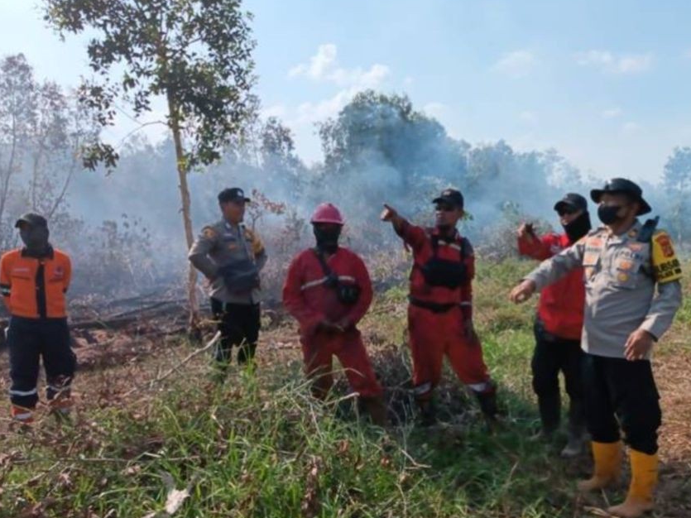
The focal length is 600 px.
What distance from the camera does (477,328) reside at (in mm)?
8089

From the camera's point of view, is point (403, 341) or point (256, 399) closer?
point (256, 399)

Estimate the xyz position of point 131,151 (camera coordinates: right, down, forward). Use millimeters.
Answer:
(-11373, -5732, 32196)

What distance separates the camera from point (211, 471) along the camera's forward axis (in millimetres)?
2989

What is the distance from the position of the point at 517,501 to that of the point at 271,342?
16.1 ft

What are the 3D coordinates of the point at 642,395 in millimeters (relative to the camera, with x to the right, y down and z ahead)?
(1535, 703, 3078)

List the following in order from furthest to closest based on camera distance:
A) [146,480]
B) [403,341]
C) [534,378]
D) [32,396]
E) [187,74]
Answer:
1. [187,74]
2. [403,341]
3. [32,396]
4. [534,378]
5. [146,480]

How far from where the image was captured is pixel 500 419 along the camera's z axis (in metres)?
4.50

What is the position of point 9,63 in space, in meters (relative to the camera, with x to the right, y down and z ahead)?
(-9.37, -5.46, 17.00)

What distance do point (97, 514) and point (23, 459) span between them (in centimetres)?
46

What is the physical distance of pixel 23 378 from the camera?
16.5ft

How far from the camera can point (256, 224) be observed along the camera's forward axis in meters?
21.7

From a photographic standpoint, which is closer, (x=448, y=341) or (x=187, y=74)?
(x=448, y=341)

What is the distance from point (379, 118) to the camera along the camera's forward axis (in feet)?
75.9

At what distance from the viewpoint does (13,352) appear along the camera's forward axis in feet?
16.5

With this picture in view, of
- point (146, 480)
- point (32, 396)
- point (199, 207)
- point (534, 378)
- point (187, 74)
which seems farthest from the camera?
point (199, 207)

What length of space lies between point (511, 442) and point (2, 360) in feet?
21.8

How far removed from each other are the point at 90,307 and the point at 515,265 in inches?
362

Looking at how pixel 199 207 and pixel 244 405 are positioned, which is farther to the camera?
pixel 199 207

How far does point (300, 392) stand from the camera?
140 inches

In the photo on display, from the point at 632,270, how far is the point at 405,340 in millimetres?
2954

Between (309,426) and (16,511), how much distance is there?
143cm

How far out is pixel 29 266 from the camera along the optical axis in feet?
16.6
